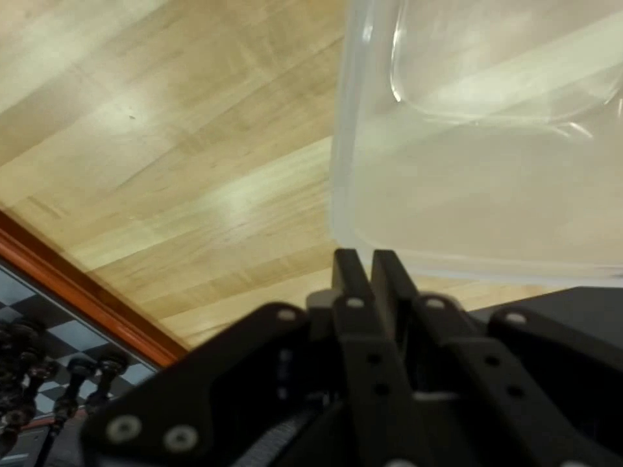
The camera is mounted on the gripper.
**Assess if point (36, 20) is at a larger distance from the camera than the wooden table @ (102, 156).**
nope

**In three-dimensional space, how far apart are the wooden table @ (102, 156) and point (67, 377)?**
0.254 m

**is point (183, 347) nearer to camera compared to point (215, 212)**
nope

**Which is the far one, point (578, 266) or point (67, 377)?**
point (67, 377)

